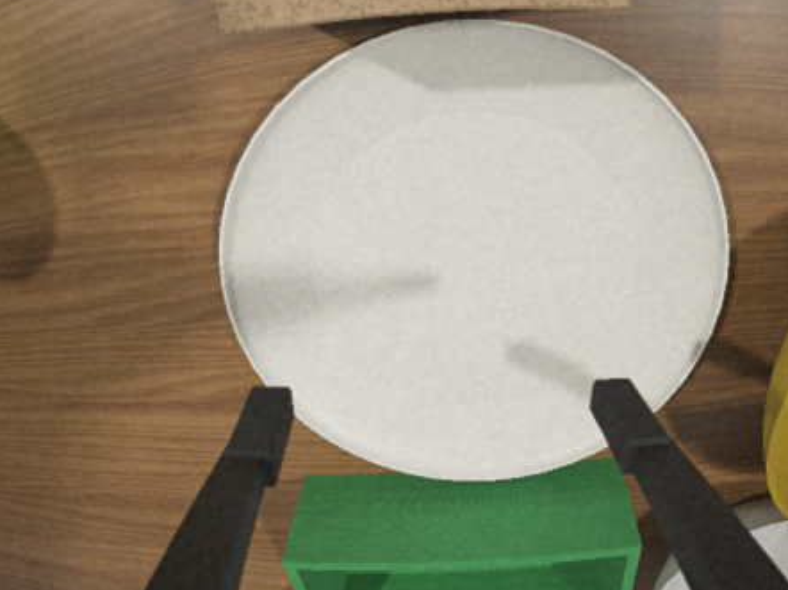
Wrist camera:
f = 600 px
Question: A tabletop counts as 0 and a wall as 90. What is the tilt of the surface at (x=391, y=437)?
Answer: 23 deg.

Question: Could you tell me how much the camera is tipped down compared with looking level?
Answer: 61 deg.

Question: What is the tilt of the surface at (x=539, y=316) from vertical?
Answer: 90 deg.

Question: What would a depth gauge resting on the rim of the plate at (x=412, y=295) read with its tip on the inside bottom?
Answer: 1.4 centimeters.

